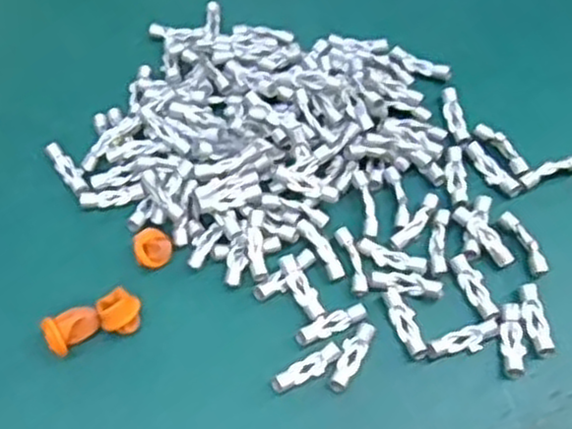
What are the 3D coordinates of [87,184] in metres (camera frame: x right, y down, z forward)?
(-0.106, -0.016, 0.395)

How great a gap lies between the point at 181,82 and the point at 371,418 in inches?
8.10

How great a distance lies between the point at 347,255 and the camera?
385 mm

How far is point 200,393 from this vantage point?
352 millimetres

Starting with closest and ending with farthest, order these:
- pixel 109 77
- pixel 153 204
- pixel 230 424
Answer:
pixel 230 424, pixel 153 204, pixel 109 77

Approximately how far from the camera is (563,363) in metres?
0.373

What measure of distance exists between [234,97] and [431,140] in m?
0.108

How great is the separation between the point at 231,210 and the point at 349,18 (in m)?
0.154

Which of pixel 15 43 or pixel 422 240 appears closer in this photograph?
pixel 422 240

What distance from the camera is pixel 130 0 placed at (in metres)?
0.464

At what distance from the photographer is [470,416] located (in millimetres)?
356

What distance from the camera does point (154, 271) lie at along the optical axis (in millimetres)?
377

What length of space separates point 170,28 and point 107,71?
47mm

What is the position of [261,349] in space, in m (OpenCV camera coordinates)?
(-0.012, 0.065, 0.361)

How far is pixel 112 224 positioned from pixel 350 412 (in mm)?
153

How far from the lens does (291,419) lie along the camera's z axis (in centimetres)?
34.7

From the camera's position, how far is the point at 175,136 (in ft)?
1.327

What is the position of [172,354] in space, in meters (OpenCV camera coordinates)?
(-0.055, 0.068, 0.359)

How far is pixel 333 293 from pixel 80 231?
13.5cm

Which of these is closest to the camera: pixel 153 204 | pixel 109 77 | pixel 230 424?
pixel 230 424

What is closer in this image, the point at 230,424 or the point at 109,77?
the point at 230,424

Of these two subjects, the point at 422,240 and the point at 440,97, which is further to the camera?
the point at 440,97

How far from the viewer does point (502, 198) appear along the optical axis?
0.412m
